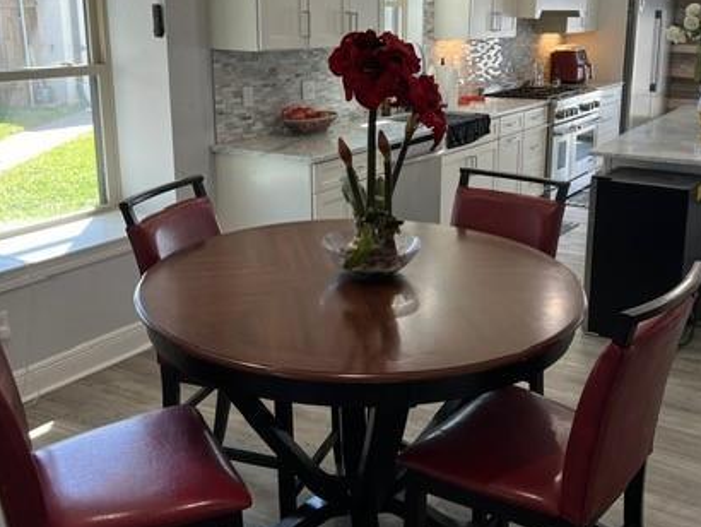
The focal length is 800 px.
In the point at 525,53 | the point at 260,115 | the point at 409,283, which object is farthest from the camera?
the point at 525,53

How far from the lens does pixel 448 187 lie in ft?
16.4

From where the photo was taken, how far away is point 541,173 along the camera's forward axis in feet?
20.6

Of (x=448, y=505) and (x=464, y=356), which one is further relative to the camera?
(x=448, y=505)

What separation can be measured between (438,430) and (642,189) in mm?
2047

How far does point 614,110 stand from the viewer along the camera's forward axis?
739 centimetres

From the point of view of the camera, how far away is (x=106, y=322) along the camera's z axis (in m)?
3.60

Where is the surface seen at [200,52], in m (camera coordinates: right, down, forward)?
(-0.71, -1.01, 3.80)

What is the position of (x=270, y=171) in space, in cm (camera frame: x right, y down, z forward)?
(-38, -45, 388)

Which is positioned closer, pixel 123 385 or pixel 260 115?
pixel 123 385

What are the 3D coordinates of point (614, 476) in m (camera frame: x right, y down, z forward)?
(0.56, 0.45, 1.67)

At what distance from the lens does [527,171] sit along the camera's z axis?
6002mm

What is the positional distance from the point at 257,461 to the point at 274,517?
22 cm

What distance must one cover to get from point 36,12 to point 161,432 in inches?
91.0

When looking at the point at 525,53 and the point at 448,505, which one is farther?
the point at 525,53

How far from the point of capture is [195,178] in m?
2.70

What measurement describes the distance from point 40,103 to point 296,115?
1.30m

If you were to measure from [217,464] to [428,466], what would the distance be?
1.50ft

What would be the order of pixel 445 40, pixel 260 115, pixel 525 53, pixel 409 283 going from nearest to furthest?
pixel 409 283
pixel 260 115
pixel 445 40
pixel 525 53

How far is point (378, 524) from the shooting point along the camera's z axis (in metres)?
2.23

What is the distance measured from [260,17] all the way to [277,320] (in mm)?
2260

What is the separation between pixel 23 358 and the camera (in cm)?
328

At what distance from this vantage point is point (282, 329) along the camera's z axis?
1.79 m
